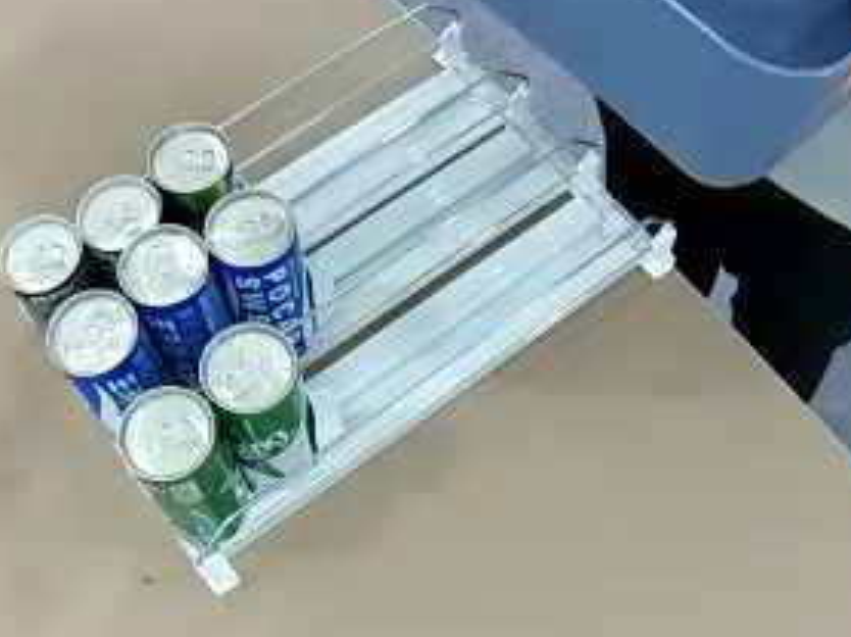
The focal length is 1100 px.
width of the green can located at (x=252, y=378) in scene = 4.9 cm
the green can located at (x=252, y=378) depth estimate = 57.1 cm
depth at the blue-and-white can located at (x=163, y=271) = 59.7 cm
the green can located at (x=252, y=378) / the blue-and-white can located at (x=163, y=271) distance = 8.3 cm
